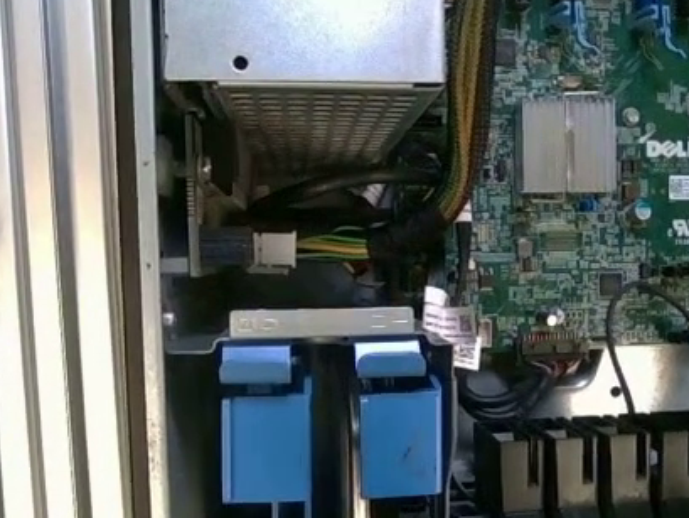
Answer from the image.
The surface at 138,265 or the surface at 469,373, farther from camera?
The surface at 469,373
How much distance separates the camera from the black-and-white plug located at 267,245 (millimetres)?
208 millimetres
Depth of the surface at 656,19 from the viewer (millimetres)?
289 millimetres
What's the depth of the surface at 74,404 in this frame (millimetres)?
309 millimetres
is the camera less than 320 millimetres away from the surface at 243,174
Yes
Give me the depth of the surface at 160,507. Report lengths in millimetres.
141 millimetres
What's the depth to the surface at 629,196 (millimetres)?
299 millimetres
